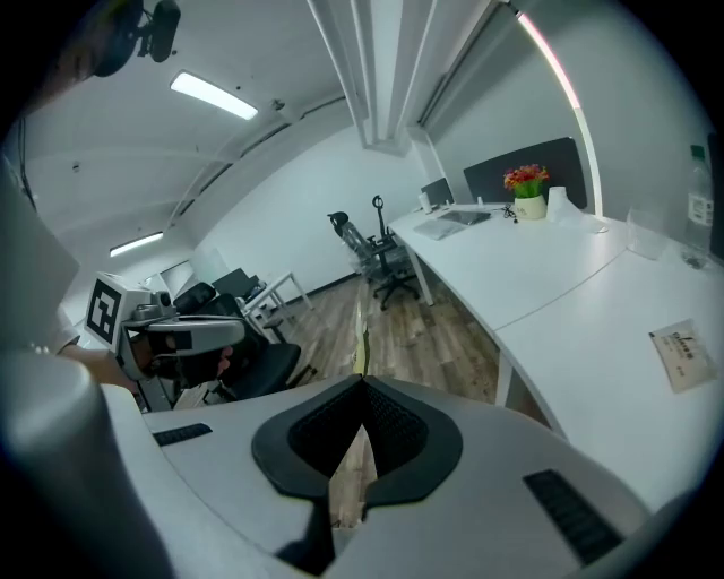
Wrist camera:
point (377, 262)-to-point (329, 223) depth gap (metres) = 1.1
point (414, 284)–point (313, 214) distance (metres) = 2.1
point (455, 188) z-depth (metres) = 1.7
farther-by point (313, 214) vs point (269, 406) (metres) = 2.7
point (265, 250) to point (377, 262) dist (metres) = 2.5
